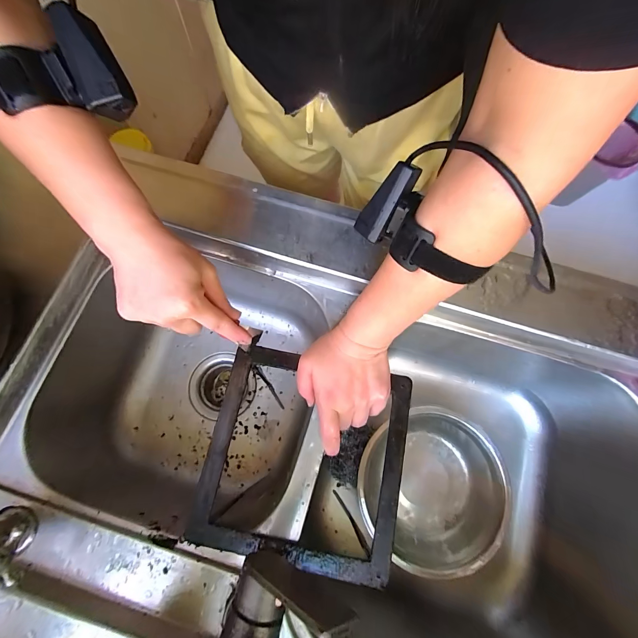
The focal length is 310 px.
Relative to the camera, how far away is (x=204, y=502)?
12.24 inches

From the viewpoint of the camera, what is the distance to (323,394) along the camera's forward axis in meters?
0.323

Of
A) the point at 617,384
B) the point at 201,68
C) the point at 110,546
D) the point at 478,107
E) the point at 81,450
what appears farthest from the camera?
the point at 201,68

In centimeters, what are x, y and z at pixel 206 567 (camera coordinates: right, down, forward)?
(-11.0, 24.2, 29.9)

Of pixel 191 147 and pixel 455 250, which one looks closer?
pixel 455 250

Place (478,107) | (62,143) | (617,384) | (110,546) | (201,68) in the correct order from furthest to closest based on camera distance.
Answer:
1. (201,68)
2. (617,384)
3. (110,546)
4. (62,143)
5. (478,107)

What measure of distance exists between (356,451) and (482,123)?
42.2 cm

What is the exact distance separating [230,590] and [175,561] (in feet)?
0.199

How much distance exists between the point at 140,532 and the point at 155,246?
28.1cm

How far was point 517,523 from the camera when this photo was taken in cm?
44.6

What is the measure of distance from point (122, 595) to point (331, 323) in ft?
1.094

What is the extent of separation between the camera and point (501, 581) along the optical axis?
42.0 centimetres

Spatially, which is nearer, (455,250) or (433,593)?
(455,250)

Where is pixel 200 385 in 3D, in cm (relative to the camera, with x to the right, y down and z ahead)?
(-19.6, 11.0, 50.7)

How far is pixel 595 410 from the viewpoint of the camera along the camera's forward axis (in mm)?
417

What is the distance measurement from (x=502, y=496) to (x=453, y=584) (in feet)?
0.465

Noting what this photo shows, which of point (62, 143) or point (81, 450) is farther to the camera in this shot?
point (81, 450)

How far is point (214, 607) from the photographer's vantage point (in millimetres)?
285

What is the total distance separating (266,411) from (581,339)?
1.413ft

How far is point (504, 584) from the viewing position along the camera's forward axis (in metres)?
0.418

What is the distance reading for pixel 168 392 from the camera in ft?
1.637

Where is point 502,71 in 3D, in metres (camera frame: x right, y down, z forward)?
(0.097, -0.131, 0.162)

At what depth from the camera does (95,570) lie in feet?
0.942
